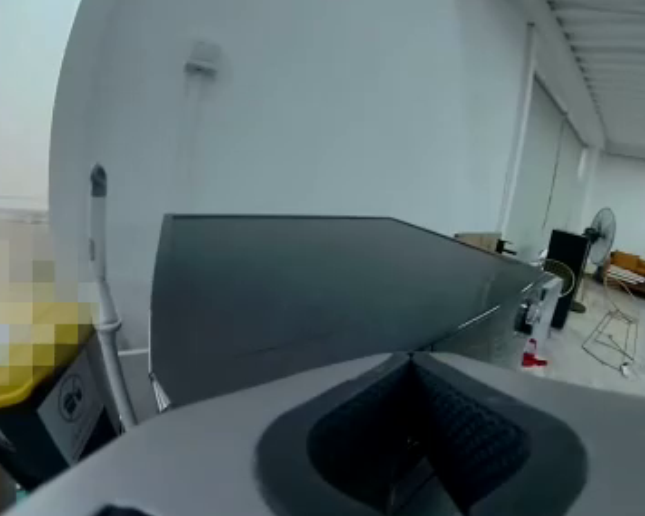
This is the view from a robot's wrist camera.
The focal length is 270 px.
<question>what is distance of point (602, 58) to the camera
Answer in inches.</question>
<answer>48.4 inches.</answer>
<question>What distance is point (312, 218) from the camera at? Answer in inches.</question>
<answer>28.4 inches.</answer>
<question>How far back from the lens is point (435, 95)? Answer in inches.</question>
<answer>40.7 inches.</answer>
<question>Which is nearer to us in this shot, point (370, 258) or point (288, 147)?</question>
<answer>Point (370, 258).</answer>
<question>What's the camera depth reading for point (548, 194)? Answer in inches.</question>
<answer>99.3 inches.</answer>
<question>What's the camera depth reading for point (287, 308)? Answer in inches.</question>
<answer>10.4 inches.</answer>
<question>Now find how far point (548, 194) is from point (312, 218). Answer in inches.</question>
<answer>132.3 inches.</answer>
